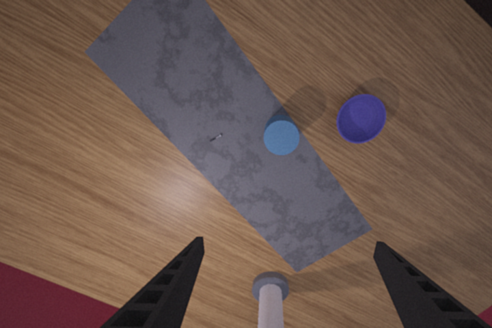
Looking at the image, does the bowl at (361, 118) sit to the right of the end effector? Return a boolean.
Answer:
True
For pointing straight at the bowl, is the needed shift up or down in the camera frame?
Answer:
Up
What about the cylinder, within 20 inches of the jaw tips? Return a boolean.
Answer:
True
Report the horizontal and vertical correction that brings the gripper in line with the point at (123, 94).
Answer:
10.7 inches left; 2.1 inches up
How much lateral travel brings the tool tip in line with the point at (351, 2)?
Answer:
4.4 inches right
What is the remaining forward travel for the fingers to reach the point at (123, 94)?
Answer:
12.6 inches
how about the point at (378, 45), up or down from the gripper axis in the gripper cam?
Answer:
Up
